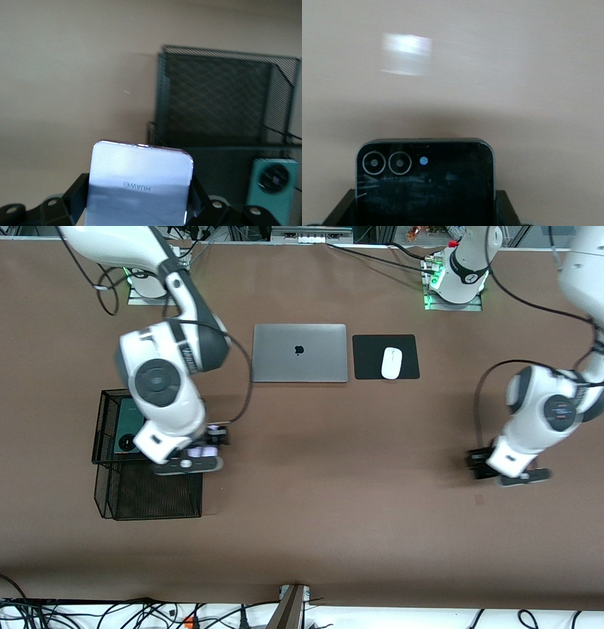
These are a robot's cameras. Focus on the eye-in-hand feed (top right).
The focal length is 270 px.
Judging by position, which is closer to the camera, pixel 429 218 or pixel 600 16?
pixel 429 218

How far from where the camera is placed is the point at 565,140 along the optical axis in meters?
0.209

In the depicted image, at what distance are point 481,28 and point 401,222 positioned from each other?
0.143 m

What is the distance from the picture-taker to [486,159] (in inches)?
5.38

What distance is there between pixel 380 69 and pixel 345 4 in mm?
56

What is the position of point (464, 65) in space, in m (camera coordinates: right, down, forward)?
(0.009, -0.036, 0.202)

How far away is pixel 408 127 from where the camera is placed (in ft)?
0.681

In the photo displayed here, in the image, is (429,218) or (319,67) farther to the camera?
(319,67)

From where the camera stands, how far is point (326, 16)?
19.7cm

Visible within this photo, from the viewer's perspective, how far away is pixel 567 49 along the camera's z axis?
7.93 inches

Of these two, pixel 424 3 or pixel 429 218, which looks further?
pixel 424 3

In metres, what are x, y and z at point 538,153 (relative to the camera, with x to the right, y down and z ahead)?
(0.066, 0.031, 0.210)

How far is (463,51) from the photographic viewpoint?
20.1 centimetres

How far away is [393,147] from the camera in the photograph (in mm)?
133

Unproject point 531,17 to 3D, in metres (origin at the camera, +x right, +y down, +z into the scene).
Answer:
(0.058, -0.072, 0.198)

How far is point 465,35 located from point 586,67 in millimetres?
95

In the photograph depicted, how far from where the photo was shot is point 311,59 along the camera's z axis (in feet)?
0.660

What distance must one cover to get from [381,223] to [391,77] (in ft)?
0.356

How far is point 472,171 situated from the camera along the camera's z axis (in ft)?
0.445

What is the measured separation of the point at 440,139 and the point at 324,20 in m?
0.138

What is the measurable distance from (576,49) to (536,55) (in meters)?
0.030
